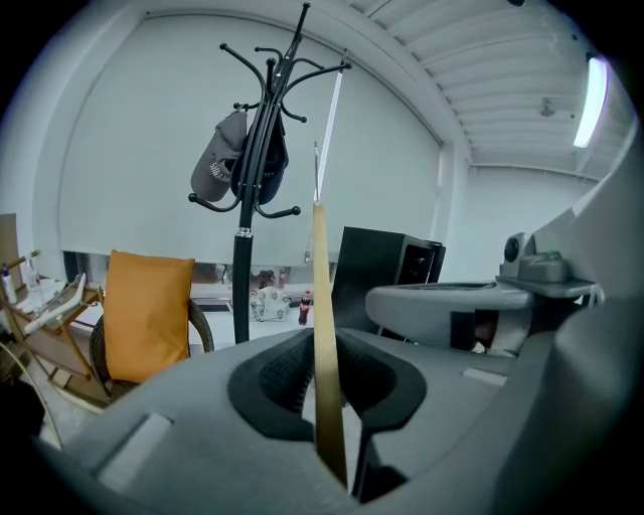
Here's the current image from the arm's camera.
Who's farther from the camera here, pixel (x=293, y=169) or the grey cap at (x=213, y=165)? Pixel (x=293, y=169).
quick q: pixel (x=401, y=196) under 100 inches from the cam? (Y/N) Y.
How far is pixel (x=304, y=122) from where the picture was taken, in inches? Around 16.3 inches.
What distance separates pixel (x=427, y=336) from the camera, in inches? Around 2.7 inches.
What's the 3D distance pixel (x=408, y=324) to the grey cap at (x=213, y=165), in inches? Around 19.5 inches.
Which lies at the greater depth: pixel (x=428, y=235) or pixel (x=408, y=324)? Pixel (x=428, y=235).
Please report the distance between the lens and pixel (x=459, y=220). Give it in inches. Around 63.0 inches.
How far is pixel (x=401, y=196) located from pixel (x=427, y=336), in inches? Around 62.5 inches.
